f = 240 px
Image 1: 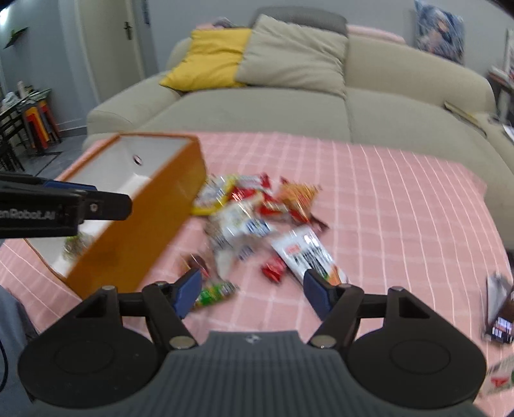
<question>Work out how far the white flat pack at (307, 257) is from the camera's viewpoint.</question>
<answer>~30.7 centimetres</answer>
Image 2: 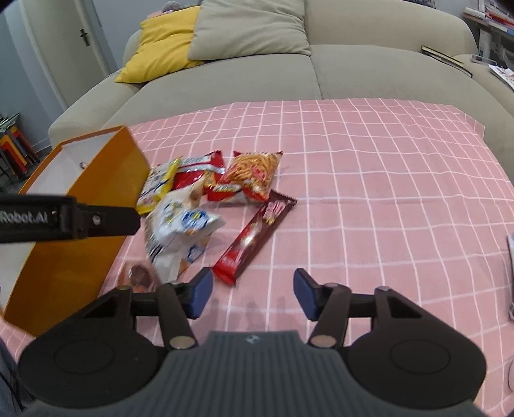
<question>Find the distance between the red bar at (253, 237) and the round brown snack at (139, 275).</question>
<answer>~13.1 centimetres</answer>
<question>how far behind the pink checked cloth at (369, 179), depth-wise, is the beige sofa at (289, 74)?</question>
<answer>~29.2 centimetres</answer>
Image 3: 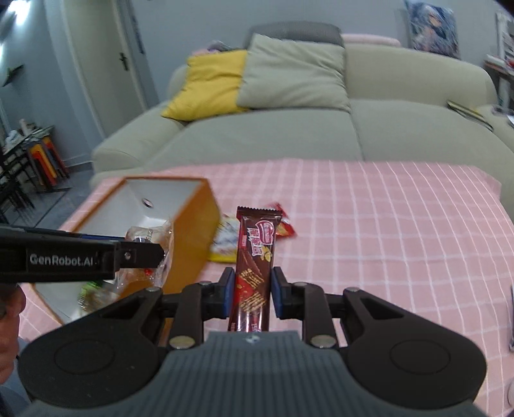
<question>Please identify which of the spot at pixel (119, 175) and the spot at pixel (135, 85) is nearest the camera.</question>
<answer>the spot at pixel (119, 175)</answer>
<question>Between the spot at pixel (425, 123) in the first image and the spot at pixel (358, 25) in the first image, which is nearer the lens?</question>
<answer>the spot at pixel (425, 123) in the first image</answer>
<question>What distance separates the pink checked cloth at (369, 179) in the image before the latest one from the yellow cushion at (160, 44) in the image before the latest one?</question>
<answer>~99.5 centimetres</answer>
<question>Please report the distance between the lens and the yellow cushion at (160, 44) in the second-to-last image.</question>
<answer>~76.7 centimetres</answer>
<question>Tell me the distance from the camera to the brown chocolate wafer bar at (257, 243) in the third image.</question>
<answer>~14.3 centimetres</answer>
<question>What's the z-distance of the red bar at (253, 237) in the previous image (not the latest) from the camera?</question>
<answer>~25.6 centimetres</answer>
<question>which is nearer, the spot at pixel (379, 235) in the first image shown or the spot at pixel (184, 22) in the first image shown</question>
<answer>the spot at pixel (379, 235) in the first image shown</answer>
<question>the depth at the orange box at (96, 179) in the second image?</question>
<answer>~24.6 centimetres</answer>
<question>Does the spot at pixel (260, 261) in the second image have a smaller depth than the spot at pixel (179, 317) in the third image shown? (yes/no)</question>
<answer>no</answer>
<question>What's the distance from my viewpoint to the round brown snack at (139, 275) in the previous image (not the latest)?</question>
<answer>~23.0 centimetres</answer>
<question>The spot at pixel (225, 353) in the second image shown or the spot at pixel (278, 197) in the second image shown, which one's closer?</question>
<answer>the spot at pixel (225, 353) in the second image shown</answer>
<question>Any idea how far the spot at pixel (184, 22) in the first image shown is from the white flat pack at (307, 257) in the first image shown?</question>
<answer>~160.7 centimetres</answer>
